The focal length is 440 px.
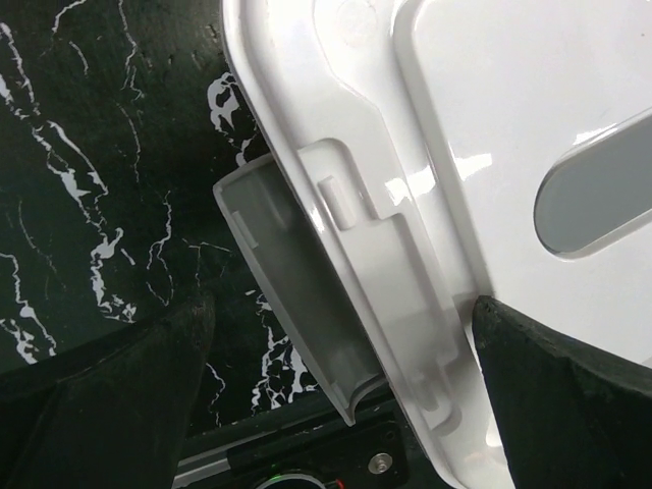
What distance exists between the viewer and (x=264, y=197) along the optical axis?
0.460 feet

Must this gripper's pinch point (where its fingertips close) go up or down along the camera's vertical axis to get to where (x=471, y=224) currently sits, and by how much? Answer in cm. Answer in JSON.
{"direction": "up", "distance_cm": 2.5}

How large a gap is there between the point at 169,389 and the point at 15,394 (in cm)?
5.0

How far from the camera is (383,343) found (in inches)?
5.31

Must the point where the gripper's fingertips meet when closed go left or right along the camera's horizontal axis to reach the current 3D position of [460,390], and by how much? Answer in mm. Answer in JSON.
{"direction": "right", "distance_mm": 40}

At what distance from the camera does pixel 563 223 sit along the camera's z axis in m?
0.135

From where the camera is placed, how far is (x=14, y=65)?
8.70 inches

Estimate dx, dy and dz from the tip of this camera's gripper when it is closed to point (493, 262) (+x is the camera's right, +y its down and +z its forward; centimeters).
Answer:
(4.6, -1.4, -1.7)

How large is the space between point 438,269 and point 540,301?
0.136ft

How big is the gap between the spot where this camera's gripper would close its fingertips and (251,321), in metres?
0.153

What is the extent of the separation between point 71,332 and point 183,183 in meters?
0.112

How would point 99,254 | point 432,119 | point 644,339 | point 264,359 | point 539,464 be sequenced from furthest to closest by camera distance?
1. point 264,359
2. point 99,254
3. point 644,339
4. point 432,119
5. point 539,464

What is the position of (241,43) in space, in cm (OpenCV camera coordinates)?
(-1.9, -4.5, 9.9)

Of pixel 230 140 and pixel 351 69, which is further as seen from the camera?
pixel 230 140

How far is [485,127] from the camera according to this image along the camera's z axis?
12.0cm

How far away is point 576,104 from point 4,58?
25.2 centimetres

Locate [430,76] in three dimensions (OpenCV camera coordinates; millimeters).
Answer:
(27, -43, 112)

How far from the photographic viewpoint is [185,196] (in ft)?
0.842

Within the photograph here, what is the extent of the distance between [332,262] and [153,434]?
0.061 m

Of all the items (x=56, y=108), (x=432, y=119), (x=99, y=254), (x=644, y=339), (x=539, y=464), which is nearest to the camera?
(x=539, y=464)

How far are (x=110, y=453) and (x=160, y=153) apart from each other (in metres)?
0.191

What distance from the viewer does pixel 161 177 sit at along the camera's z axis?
0.823ft

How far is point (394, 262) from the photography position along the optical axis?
0.125 meters

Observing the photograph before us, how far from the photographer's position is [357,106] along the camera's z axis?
108mm

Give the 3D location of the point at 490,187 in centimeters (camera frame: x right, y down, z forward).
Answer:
(4.8, -1.6, 12.5)

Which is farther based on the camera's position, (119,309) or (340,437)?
(340,437)

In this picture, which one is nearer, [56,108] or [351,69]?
[351,69]
